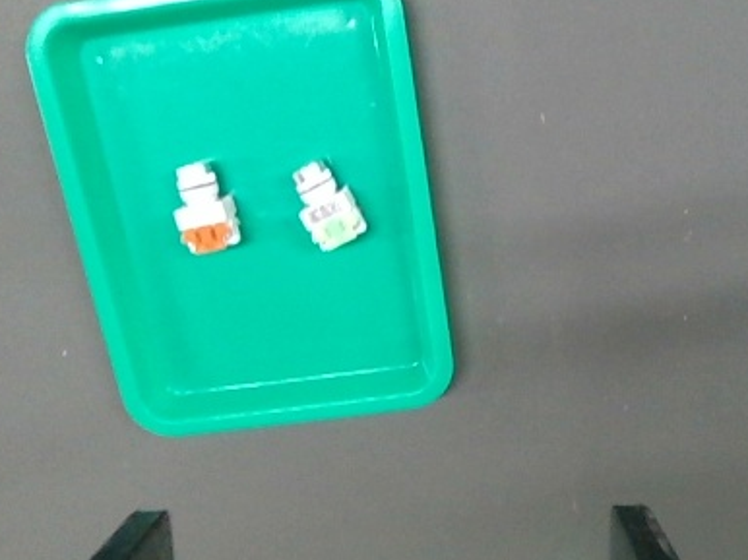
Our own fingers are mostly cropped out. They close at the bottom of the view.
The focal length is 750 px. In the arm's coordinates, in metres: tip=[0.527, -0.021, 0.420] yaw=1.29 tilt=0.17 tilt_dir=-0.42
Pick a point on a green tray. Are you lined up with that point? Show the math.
Green tray: pixel (270, 72)
Going straight down, the gripper lands at: (441, 213)
Error right in the picture ≈ -0.123 m
Error up in the picture ≈ 0.107 m
Picture right, in the arm's axes = (cos(yaw), sin(yaw)) = (cos(1.29), sin(1.29)) = (0.277, 0.961)
Picture up, in the arm's axes = (-sin(yaw), cos(yaw)) = (-0.961, 0.277)
Move = error right * picture right + error up * picture up = -0.123 * (0.277, 0.961) + 0.107 * (-0.961, 0.277) = (-0.137, -0.089) m
New position = tip + move = (0.527, -0.021) + (-0.137, -0.089) = (0.390, -0.110) m
Distance to move = sqrt((-0.137)^2 + (-0.089)^2) = 0.163 m
Lined up (within 0.02 m)? 0.163 >= 0.02, so no
